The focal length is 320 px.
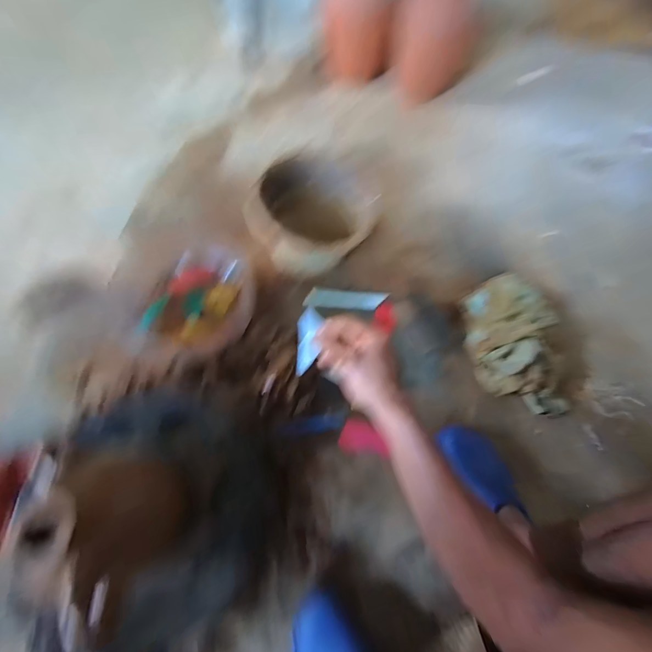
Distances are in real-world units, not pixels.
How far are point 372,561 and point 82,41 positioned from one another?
1323 mm

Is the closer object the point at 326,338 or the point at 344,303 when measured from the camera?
the point at 326,338

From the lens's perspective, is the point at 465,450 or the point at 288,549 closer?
the point at 288,549

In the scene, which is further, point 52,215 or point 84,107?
point 84,107

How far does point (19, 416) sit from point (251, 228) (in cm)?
57.5

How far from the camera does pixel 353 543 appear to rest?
1.781 feet

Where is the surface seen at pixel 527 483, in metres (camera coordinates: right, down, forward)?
(0.395, 0.310, 0.619)

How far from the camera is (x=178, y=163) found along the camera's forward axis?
32.53 inches

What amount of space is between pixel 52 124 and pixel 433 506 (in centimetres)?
112.1

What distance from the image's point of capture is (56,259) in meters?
0.679

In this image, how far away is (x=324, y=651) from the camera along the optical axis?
45.5cm

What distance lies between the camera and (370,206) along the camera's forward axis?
26.90 inches

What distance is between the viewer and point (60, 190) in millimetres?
748

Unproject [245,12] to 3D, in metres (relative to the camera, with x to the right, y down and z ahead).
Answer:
(-0.237, -0.918, 0.925)

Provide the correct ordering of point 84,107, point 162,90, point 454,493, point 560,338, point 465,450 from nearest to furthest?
point 454,493
point 465,450
point 560,338
point 84,107
point 162,90

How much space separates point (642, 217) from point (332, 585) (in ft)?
3.772

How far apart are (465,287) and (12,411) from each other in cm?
104.1

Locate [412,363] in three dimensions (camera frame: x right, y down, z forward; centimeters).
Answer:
(18.6, 8.1, 67.8)

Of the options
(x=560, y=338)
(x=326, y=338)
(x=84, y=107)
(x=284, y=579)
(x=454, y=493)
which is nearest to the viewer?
(x=454, y=493)

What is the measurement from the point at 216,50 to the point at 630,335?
1509mm

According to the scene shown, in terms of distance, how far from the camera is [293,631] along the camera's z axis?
47.6 cm

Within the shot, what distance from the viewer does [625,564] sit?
0.274 m

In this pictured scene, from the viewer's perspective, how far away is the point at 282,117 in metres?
0.925
